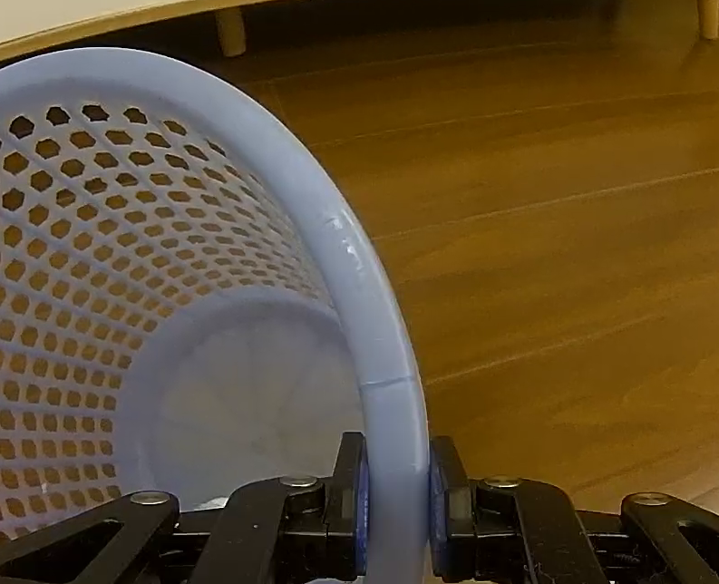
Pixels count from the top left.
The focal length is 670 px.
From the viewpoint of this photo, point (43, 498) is twenty centimetres away.
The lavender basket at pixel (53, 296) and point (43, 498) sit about seven centimetres from each other.
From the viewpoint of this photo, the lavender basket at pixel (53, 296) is twenty centimetres away.
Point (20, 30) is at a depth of fifty-seven centimetres.
